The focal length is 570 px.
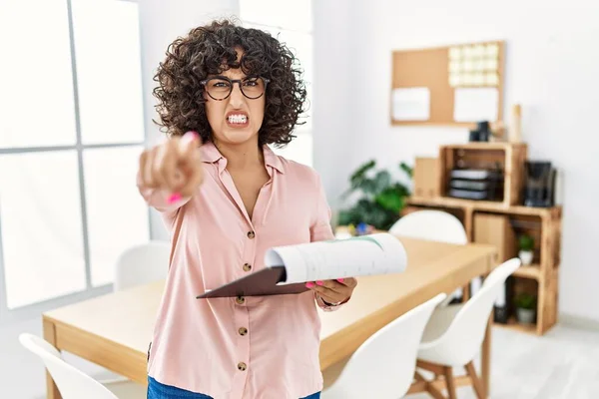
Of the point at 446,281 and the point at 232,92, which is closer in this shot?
the point at 232,92

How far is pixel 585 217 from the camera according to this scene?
11.9 feet

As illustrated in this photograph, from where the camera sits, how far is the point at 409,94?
168 inches

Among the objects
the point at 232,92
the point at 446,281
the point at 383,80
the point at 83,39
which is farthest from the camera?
the point at 383,80

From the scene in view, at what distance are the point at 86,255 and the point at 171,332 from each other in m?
2.04

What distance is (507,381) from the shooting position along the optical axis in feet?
9.58

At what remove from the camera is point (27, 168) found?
2592 mm

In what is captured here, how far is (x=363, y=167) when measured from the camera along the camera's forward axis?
4219mm

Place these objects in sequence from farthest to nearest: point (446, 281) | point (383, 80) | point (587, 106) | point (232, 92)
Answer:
point (383, 80) > point (587, 106) > point (446, 281) > point (232, 92)

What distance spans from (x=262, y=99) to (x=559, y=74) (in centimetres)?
313

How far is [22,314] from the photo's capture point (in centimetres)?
260

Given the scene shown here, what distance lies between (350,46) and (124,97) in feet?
7.12

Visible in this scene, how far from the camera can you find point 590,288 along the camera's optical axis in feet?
12.0

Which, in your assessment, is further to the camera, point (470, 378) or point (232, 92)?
point (470, 378)

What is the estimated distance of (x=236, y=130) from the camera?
39.5 inches

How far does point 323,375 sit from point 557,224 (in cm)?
230

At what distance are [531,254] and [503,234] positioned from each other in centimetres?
24

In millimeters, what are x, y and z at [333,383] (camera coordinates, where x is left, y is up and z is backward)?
(-104, -555, -1724)

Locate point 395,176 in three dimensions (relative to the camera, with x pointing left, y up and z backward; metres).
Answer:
(-0.74, 0.18, -4.41)

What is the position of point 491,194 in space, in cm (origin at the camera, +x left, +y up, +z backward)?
(-127, 4, -376)

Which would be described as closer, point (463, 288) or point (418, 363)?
point (418, 363)

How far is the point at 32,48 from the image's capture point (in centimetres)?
257

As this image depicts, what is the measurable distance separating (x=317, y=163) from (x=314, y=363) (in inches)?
132
